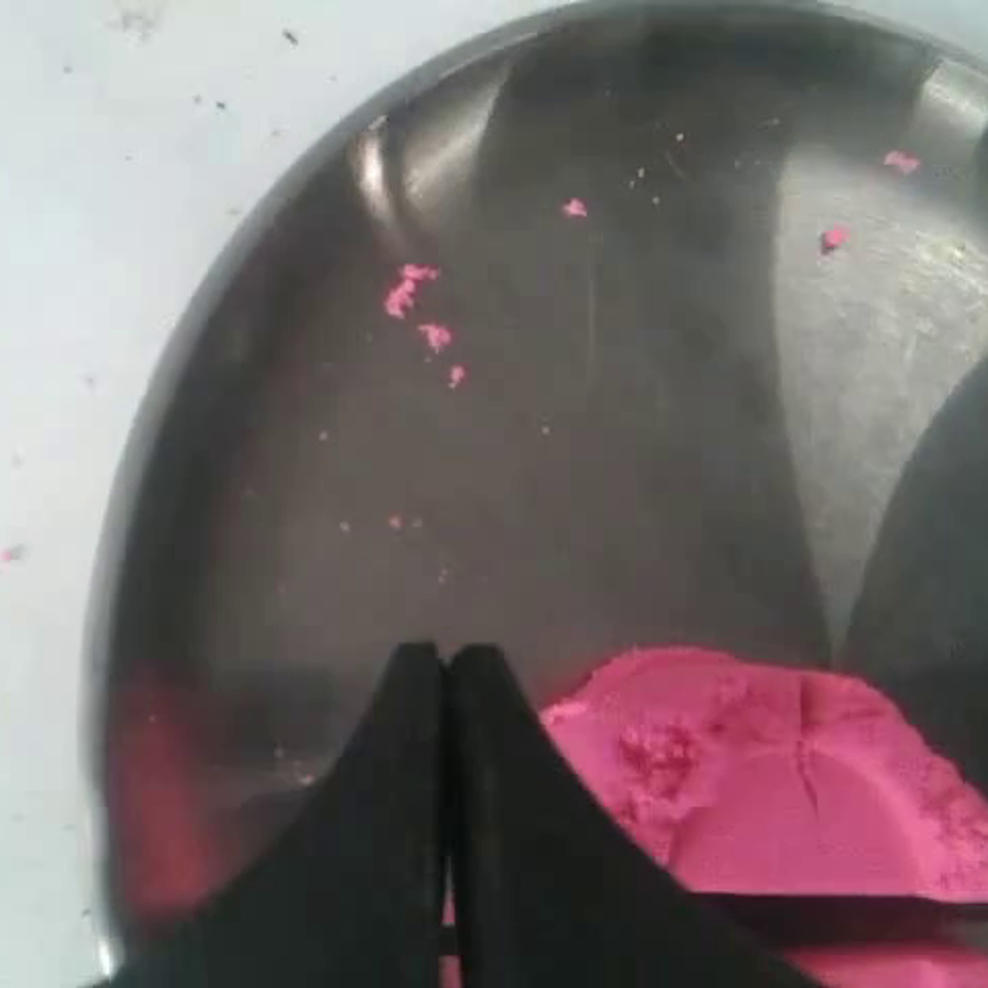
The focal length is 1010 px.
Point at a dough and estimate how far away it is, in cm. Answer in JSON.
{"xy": [768, 772], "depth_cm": 14.6}
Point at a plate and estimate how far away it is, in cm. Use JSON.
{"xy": [274, 371], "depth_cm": 17.2}
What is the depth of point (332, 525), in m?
0.173
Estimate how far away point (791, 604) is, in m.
0.195
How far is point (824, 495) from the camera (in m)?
0.204
